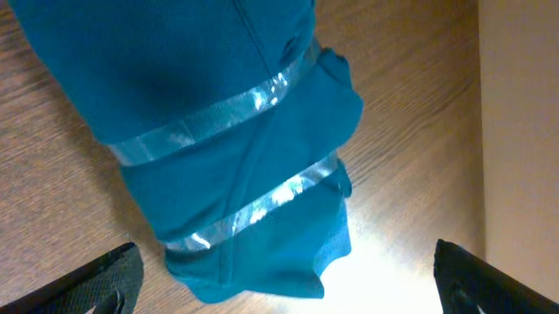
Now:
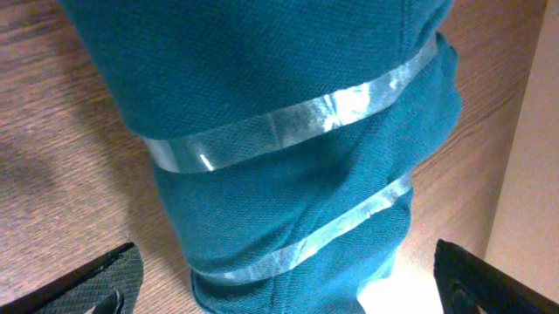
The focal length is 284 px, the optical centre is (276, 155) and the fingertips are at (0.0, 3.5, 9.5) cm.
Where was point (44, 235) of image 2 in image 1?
[54, 225]
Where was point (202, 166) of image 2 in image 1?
[145, 159]
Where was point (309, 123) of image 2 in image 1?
[213, 122]
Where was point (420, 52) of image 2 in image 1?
[290, 66]
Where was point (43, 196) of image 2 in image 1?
[50, 196]
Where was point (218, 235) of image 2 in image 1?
[168, 209]
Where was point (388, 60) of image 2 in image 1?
[258, 74]
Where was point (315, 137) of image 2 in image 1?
[220, 132]
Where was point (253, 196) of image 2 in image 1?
[187, 179]
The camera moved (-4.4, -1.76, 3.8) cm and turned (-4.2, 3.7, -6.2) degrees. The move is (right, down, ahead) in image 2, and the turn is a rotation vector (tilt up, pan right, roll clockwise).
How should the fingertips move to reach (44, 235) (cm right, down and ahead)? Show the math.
In image 1: (54, 225)
Lens distortion: small
Without the rotation = (54, 225) rotated by (4.2, -3.7, 6.2) degrees = (20, 180)
Disparity in y = 180 - 235 = -55 px
Pixels from centre = 180 - 155 = 25 px
Depth = (focal length · move down - pixels from centre · move ahead) / disparity = (284 · (-1.76) - 25 · 3.8) / (-55) = (-499.84 - 95) / (-55) = -594.84 / (-55) = 10.8 cm
Right of the camera = (x - centre x) · depth / focal length = (44 - 276) · 10.8 / 284 = -8.8 cm
Down from the camera = (y - centre y) · depth / focal length = (235 - 155) · 10.8 / 284 = 3.0 cm
From the fingertips = (right, down, depth) - fingertips = (-8.8, 3.0, 10.8) - (0.0, 3.5, 9.5) = (-8.8, -0.5, 1.3) cm
Is that point where the fingertips would close? no
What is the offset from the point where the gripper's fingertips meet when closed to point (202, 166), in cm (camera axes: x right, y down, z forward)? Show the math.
In image 1: (145, 159)
Lens distortion: small
Without the rotation = (145, 159) rotated by (4.2, -3.7, 6.2) degrees = (123, 122)
Disparity in x = 123 - 202 = -79 px
Pixels from centre = 123 - 276 = -153 px
Depth = (focal length · move right - pixels from centre · move ahead) / disparity = (284 · (-4.4) - (-153) · 3.8) / (-79) = (-1249.6 - (-581.4)) / (-79) = -668.2 / (-79) = 8.5 cm
Right of the camera = (x - centre x) · depth / focal length = (202 - 276) · 8.5 / 284 = -2.2 cm
Down from the camera = (y - centre y) · depth / focal length = (166 - 155) · 8.5 / 284 = 0.3 cm
From the fingertips = (right, down, depth) - fingertips = (-2.2, 0.3, 8.5) - (0.0, 3.5, 9.5) = (-2.2, -3.2, -1.0) cm
Is that point where the fingertips would close? no
